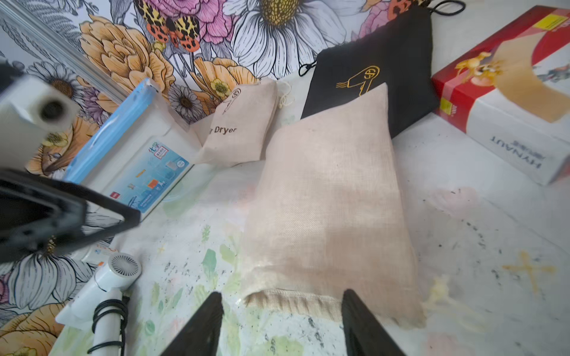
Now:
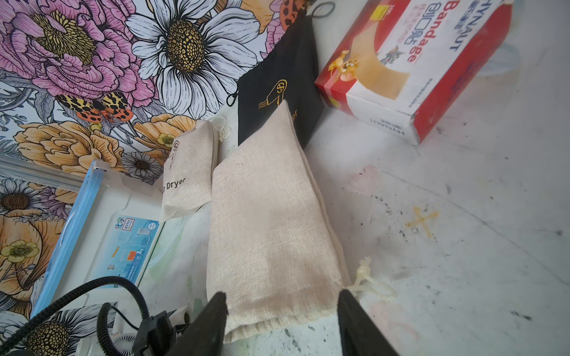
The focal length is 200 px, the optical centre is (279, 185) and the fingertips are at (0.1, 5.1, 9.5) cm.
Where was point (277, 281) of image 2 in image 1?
[335, 259]
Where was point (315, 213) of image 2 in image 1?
[397, 208]
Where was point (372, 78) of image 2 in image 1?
[520, 92]
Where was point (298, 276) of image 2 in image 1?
[361, 265]
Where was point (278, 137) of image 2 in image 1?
[368, 117]
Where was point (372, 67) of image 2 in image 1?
[522, 80]
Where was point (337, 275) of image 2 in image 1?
[410, 285]
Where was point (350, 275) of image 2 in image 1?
[421, 291]
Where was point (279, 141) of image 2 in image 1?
[368, 120]
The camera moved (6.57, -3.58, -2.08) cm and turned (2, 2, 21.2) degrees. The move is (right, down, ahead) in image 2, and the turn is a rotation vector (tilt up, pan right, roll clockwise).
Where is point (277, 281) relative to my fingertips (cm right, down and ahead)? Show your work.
In image 1: (335, 259)
Lens distortion: small
Corrected for the turn = (335, 259) rotated by (-2, -2, -21.2) degrees = (352, 242)
Parallax in x = 352 - 277 = 75 px
Pixels from centre = 352 - 279 = 73 px
Depth = (focal length * move right - pixels from centre * move ahead) / parallax = (200 * 6.57 - 73 * (-2.08)) / 75 = (1314 - (-151.84)) / 75 = 1465.84 / 75 = 19.5 cm
Right of the camera: about -0.2 cm
Down from the camera: about 8.7 cm
From the fingertips = (right, down, depth) - fingertips = (-0.2, 8.7, 19.5) - (0.1, 5.1, 9.5) = (-0.3, 3.6, 10.0) cm
Would closing now pinch that exact spot? no
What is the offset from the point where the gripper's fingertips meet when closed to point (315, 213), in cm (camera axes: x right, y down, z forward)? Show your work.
In image 1: (397, 208)
Lens distortion: small
Corrected for the turn = (397, 208) rotated by (-2, -2, -21.2) degrees = (390, 172)
Parallax in x = 390 - 315 = 75 px
Pixels from centre = 390 - 279 = 111 px
Depth = (focal length * move right - pixels from centre * move ahead) / parallax = (200 * 6.57 - 111 * (-2.08)) / 75 = (1314 - (-230.88)) / 75 = 1544.88 / 75 = 20.6 cm
Right of the camera: about 3.7 cm
Down from the camera: about 2.6 cm
From the fingertips = (right, down, depth) - fingertips = (3.7, 2.6, 20.6) - (0.1, 5.1, 9.5) = (3.6, -2.5, 11.1) cm
Would closing now pinch that exact spot? no
